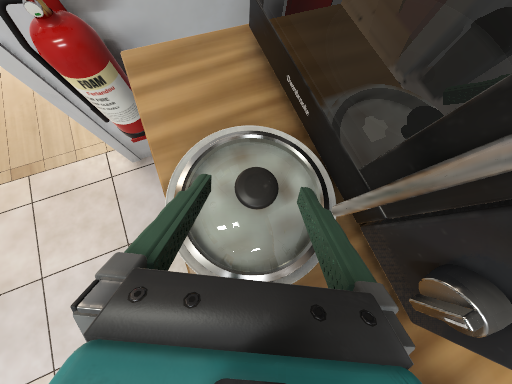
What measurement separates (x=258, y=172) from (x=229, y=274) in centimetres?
10.7

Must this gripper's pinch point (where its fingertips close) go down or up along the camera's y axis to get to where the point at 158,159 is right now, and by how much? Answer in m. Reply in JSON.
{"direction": "up", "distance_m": 0.040}

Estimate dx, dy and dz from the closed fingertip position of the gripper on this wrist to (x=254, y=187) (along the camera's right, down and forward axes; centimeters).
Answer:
(-0.1, -0.1, -0.4)

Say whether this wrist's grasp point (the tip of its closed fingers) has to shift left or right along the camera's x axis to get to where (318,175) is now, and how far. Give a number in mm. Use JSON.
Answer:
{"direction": "right", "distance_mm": 77}

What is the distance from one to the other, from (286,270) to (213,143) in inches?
6.61

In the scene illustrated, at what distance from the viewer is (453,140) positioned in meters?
0.11

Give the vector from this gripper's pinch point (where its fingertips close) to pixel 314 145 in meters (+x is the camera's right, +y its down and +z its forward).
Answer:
(0.078, -0.059, 0.074)

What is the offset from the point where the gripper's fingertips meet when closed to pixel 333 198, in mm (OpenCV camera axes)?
(95, 11, 53)

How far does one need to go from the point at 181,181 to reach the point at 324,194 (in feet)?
0.55

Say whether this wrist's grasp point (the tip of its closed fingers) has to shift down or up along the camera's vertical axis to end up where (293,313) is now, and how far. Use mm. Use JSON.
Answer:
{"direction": "down", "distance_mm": 38}

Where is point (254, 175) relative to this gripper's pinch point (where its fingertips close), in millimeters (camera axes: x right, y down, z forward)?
(-1, -12, -1)

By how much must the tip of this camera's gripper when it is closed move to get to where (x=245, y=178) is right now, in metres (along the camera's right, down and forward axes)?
(-0.009, -0.009, -0.003)

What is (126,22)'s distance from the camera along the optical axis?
1.825 ft

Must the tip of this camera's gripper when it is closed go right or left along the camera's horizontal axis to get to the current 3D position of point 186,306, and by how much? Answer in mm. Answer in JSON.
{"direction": "left", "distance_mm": 19}

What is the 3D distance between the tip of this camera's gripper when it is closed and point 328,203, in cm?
9.9

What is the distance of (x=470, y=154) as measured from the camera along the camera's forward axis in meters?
0.07

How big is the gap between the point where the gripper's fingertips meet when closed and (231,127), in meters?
0.11

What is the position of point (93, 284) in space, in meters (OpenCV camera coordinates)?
(-0.054, 0.031, 0.060)

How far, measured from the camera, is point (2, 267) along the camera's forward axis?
96.0cm

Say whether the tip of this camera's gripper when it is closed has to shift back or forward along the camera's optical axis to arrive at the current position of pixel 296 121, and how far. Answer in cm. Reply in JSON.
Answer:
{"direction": "forward", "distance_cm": 10.2}
